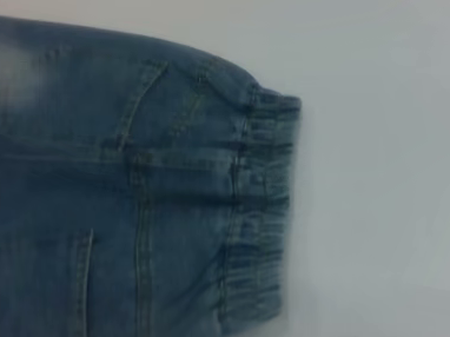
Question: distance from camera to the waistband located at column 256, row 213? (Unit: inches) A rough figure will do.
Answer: 21 inches

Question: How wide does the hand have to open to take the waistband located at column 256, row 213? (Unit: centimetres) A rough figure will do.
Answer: 4 centimetres

